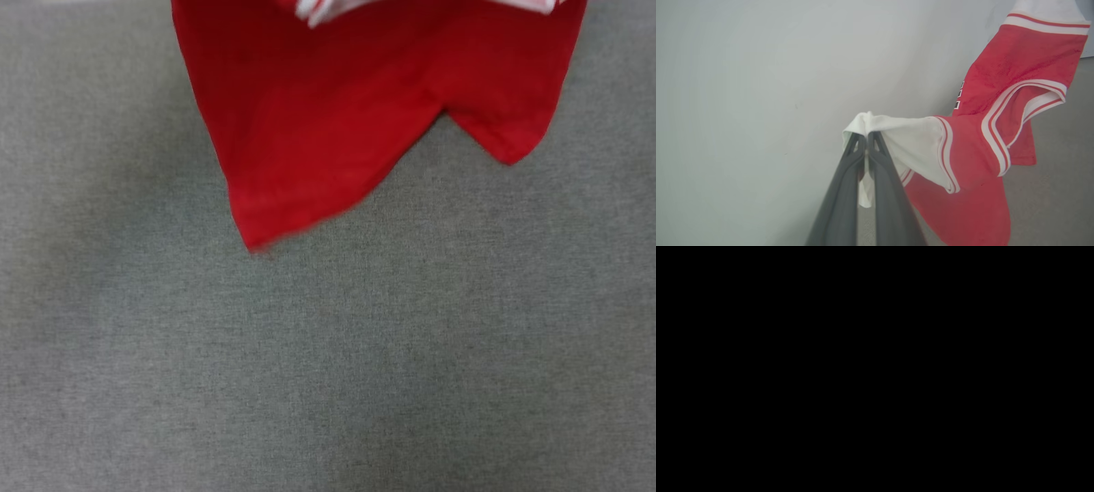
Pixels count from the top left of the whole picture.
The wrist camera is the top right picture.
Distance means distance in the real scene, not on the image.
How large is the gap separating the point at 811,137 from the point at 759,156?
0.425 feet

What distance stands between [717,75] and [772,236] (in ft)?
1.894

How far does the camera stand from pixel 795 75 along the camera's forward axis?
0.347m

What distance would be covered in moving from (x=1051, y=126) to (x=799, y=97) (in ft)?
2.132

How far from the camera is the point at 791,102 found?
37.1cm

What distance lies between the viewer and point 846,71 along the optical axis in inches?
15.51

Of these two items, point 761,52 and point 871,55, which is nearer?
point 761,52

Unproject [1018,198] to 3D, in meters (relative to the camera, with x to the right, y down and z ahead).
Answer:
(0.299, 0.167, 0.332)

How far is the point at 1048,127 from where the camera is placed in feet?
1.393

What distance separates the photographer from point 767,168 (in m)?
0.427

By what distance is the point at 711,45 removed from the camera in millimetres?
263

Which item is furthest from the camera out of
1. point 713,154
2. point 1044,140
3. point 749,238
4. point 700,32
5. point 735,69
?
point 749,238

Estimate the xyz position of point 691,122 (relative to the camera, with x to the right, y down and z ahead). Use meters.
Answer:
(-0.349, 0.009, 0.300)

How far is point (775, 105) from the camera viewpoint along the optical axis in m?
0.359

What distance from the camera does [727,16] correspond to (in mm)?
255

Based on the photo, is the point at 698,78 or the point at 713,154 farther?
the point at 713,154

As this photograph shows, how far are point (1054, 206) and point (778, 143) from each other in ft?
1.997
